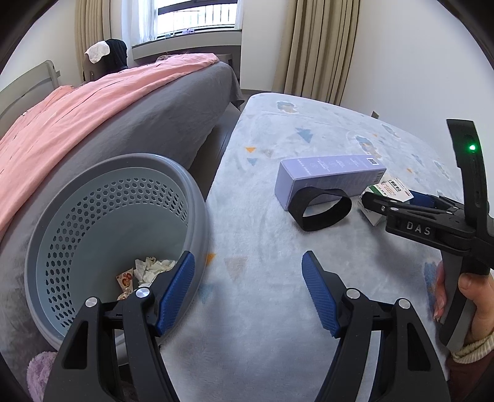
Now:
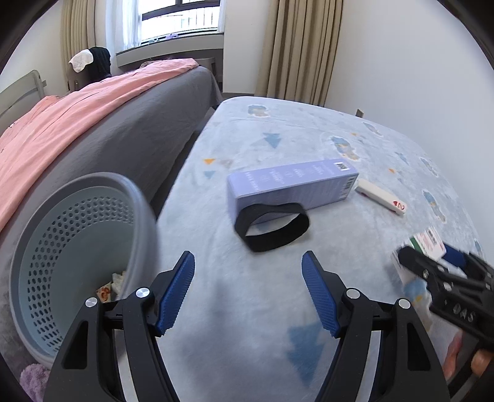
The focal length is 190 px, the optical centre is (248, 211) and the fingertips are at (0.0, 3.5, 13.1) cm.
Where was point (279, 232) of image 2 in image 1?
[324, 214]
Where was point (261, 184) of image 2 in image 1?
[312, 170]
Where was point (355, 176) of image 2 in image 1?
[383, 171]
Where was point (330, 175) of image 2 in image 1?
[365, 167]
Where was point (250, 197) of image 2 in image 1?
[304, 180]
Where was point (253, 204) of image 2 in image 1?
[307, 187]
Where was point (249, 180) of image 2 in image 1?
[302, 166]
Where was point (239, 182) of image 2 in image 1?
[293, 167]
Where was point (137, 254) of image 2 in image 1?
[194, 230]
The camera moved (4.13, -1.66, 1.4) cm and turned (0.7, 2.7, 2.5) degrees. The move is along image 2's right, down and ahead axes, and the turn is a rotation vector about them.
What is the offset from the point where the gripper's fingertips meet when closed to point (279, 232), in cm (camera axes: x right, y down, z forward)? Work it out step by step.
In image 1: (324, 214)
Lens distortion: too large to triangulate
Depth ≈ 18.1 cm
Right of the camera = (x - centre x) × depth / focal length = (279 - 248) × 18.1 / 190 = 3.0 cm
Down from the camera = (y - centre y) × depth / focal length = (232 - 211) × 18.1 / 190 = 2.0 cm
Offset = (right, down, depth) - fingertips = (3.0, 2.0, 18.1) - (0.0, 3.5, 13.1) = (3.0, -1.5, 5.0) cm
Would closing now pinch that exact spot? no
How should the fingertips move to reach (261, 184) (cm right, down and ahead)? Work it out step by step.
In image 1: (312, 170)
Lens distortion: too large to triangulate
Depth ≈ 16.5 cm
Right of the camera = (x - centre x) × depth / focal length = (261 - 248) × 16.5 / 190 = 1.1 cm
Down from the camera = (y - centre y) × depth / focal length = (184 - 211) × 16.5 / 190 = -2.3 cm
Offset = (right, down, depth) - fingertips = (1.1, -2.3, 16.5) - (0.0, 3.5, 13.1) = (1.1, -5.8, 3.4) cm
Would closing now pinch that exact spot? no
